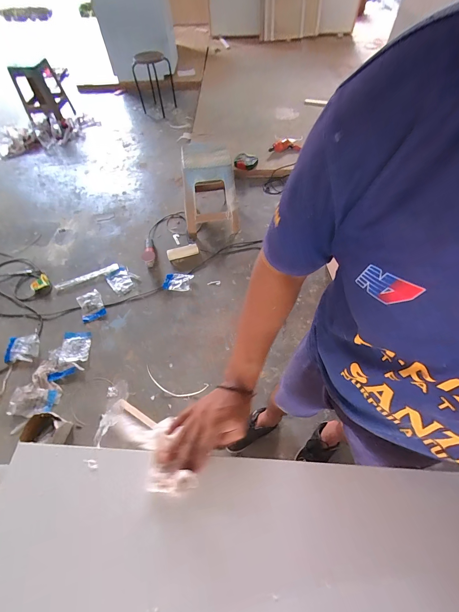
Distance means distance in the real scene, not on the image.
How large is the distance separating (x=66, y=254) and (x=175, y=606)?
1.917 m

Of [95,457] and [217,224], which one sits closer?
[95,457]

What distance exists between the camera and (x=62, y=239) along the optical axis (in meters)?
1.941

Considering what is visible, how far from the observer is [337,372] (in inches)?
16.00

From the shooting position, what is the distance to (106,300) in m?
1.615

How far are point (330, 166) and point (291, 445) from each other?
1205 mm

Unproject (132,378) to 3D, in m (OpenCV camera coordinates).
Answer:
(-0.485, 0.364, 1.364)

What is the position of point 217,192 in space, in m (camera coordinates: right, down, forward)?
(-0.090, -0.824, 1.970)

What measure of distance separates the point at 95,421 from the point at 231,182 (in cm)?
148.6

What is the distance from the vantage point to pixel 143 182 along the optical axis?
7.090 feet

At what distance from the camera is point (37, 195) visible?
7.210ft

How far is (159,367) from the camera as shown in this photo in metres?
1.384

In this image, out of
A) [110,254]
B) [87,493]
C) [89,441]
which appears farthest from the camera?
[110,254]

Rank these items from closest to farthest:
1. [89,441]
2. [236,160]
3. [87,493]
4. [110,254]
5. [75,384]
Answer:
[87,493] < [89,441] < [75,384] < [110,254] < [236,160]

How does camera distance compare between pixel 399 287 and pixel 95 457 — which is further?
pixel 95 457

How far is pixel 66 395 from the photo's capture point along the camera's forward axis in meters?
1.335

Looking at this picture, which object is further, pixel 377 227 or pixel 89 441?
pixel 89 441

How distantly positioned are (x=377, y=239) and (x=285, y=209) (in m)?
0.118

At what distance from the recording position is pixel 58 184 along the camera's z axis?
2284 millimetres

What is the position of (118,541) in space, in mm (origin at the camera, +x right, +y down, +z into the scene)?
(-143, 305, 353)

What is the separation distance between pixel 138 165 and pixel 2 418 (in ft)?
6.526

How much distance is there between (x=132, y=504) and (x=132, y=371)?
107.2 cm

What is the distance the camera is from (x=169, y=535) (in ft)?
1.197
